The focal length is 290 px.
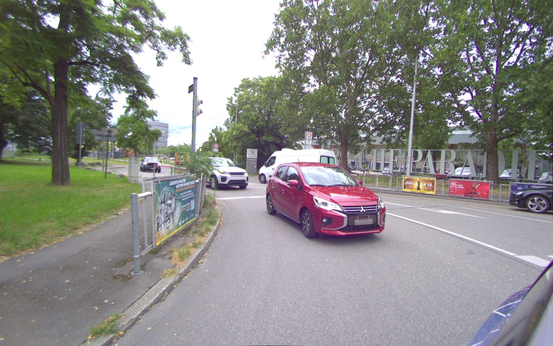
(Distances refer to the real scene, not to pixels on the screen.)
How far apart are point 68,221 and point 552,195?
14.4 meters

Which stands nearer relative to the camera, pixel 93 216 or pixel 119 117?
pixel 93 216

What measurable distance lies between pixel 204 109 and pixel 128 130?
54.4 metres

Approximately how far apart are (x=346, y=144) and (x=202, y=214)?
24246mm

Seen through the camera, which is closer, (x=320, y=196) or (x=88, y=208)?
(x=320, y=196)

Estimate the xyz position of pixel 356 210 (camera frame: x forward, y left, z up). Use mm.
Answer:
(5284, -1553, -722)

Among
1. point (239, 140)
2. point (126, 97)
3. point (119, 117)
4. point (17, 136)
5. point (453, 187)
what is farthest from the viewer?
point (119, 117)

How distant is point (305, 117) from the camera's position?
25.7 m

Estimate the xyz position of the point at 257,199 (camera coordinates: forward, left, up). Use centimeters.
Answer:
(1074, 57, -108)

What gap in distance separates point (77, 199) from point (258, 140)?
1291 inches

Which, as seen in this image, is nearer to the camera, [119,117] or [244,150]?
[244,150]

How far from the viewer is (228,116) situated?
40.8 meters

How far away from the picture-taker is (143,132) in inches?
2301

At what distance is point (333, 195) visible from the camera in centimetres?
552

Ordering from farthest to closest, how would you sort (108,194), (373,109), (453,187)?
(373,109)
(453,187)
(108,194)

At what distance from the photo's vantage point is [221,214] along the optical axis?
7.53 m

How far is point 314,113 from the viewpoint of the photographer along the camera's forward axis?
23.8 metres

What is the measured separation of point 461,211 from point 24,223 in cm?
1100

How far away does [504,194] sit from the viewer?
1603 cm

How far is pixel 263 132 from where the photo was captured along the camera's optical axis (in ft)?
131

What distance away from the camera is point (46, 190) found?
27.8 ft

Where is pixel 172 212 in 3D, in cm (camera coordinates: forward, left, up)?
(461, 162, -66)

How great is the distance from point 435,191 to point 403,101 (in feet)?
33.3
